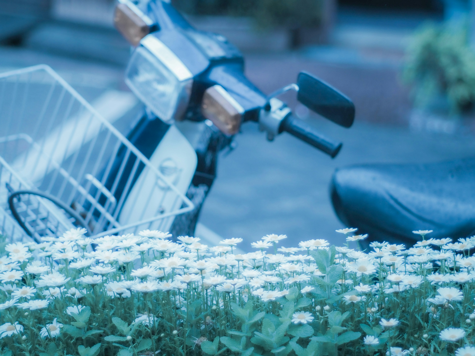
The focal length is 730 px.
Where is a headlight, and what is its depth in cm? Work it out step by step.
Pixel: (159, 79)
Opposite edges: (140, 41), (179, 119)
Size in the image = sqrt((179 - 140)**2 + (119 - 41)**2) = 87 px
True size ~ 16.4 cm
Depth = focal length * true size / size in the image = 730 * 16.4 / 87 = 137.6 cm
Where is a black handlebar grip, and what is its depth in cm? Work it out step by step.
Pixel: (309, 135)
Opposite edges: (282, 120), (339, 151)
Size in the image = sqrt((339 - 282)**2 + (151 - 120)**2) = 65 px
True size ~ 12.1 cm
Depth = focal length * true size / size in the image = 730 * 12.1 / 65 = 135.9 cm
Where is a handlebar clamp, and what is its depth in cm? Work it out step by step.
Pixel: (272, 117)
Opposite edges: (267, 138), (279, 100)
Size in the image = sqrt((279 - 267)**2 + (138 - 100)**2) = 40 px
True size ~ 7.6 cm
Depth = focal length * true size / size in the image = 730 * 7.6 / 40 = 138.7 cm
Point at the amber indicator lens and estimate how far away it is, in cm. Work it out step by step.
Pixel: (222, 109)
Opposite edges: (207, 88), (237, 132)
Size in the image = sqrt((237 - 207)**2 + (132 - 88)**2) = 53 px
True size ~ 9.7 cm
Depth = focal length * true size / size in the image = 730 * 9.7 / 53 = 133.6 cm
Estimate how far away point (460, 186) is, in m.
1.320
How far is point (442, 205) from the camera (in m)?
1.282
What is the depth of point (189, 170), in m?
1.469
